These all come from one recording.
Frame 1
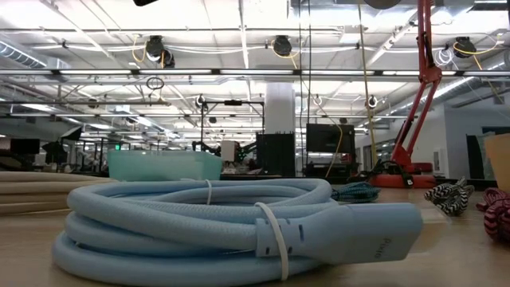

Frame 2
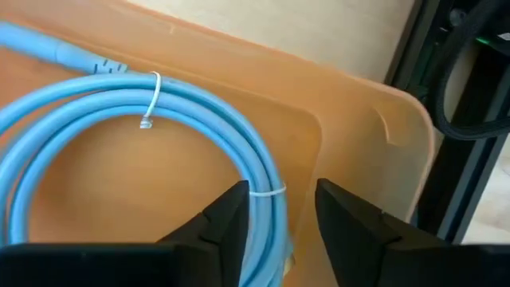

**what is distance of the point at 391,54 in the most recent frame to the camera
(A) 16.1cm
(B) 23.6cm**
A

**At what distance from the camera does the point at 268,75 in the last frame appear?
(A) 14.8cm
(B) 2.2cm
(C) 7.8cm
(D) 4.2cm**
A

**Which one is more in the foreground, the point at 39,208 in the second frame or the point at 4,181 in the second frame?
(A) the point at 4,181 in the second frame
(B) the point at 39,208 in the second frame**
A

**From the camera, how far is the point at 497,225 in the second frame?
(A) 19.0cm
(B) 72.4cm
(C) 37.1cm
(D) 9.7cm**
A

